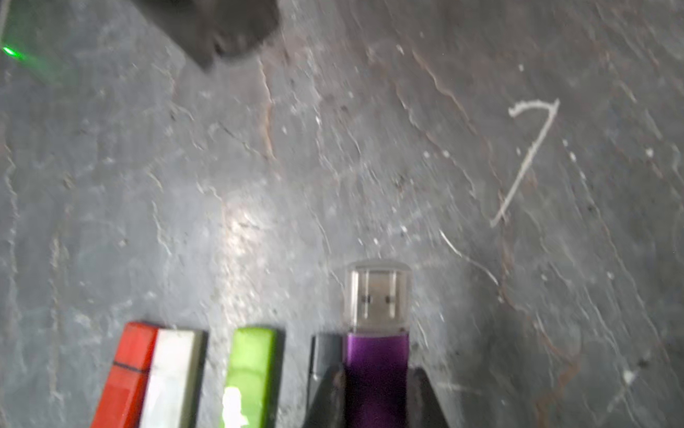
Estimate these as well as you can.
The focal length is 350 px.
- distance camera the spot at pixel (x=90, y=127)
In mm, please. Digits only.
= 219
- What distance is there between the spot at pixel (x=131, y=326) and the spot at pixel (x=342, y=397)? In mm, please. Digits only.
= 132
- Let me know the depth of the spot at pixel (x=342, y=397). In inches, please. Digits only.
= 3.6
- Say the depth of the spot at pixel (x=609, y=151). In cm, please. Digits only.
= 15.6
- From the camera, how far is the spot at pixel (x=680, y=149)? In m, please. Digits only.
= 0.149
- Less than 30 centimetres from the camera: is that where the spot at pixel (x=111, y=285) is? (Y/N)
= Y.
